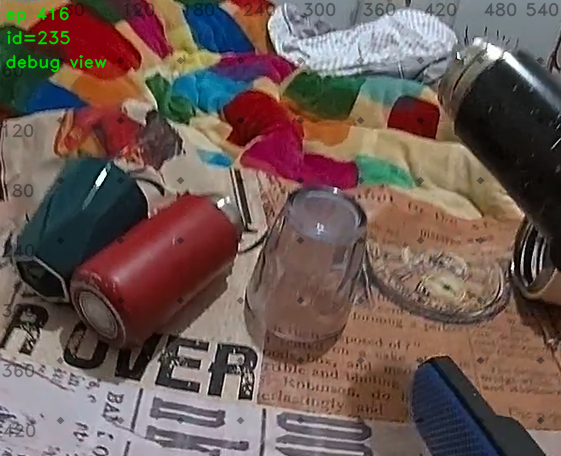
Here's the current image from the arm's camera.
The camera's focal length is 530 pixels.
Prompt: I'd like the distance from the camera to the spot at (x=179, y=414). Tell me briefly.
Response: Maybe 29 centimetres.

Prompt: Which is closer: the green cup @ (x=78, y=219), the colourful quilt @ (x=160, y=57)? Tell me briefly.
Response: That's the green cup.

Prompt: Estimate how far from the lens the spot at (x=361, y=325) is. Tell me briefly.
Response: Depth: 37 centimetres.

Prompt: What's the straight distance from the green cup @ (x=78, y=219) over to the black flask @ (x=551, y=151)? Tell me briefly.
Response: About 27 centimetres, straight-line.

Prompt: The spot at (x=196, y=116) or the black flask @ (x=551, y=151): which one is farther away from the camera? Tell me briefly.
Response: The spot at (x=196, y=116), I'd say.

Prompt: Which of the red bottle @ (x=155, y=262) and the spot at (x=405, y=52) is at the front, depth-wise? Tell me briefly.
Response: I'd say the red bottle @ (x=155, y=262).

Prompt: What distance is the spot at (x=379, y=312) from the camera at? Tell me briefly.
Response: Looks like 38 centimetres.

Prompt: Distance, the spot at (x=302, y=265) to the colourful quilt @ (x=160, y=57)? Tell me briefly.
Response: I'd say 63 centimetres.

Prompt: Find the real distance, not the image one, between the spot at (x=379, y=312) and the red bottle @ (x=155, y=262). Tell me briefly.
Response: Close to 17 centimetres.

